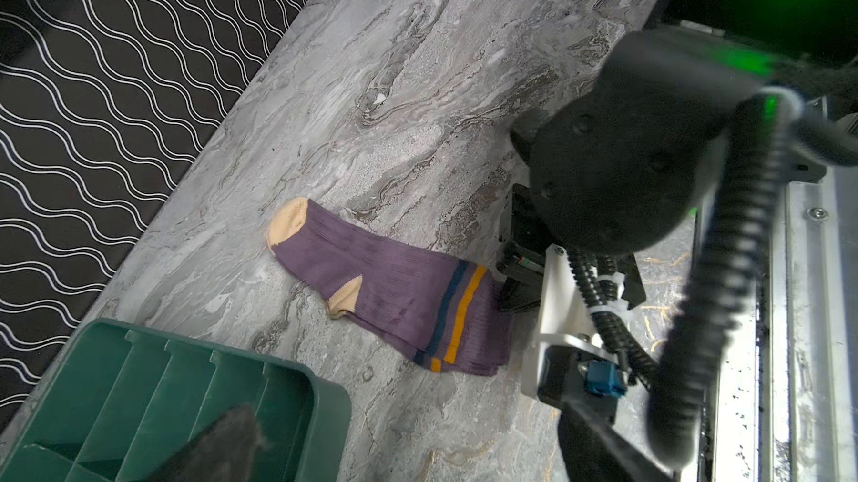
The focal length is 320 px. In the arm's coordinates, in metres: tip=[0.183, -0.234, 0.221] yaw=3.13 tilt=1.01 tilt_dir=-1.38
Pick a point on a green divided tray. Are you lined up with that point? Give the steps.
Green divided tray: pixel (143, 386)
Spot straight below the gripper: (480, 433)
Error right in the image ≈ -0.336 m
Error up in the image ≈ 0.042 m
Image right, in the arm's axes = (cos(yaw), sin(yaw)) = (cos(3.13), sin(3.13)) = (-1.000, 0.012)
Image up, in the arm's axes = (-sin(yaw), cos(yaw)) = (-0.012, -1.000)
Move = error right × image right + error up × image up = -0.336 × (-1.000, 0.012) + 0.042 × (-0.012, -1.000) = (0.335, -0.046) m
New position = tip + move = (0.183, -0.234) + (0.335, -0.046) = (0.518, -0.280) m
Distance to move = √(0.335² + (-0.046)²) = 0.338 m
Lined up (within 0.02 m)? 0.338 ≥ 0.02, so no
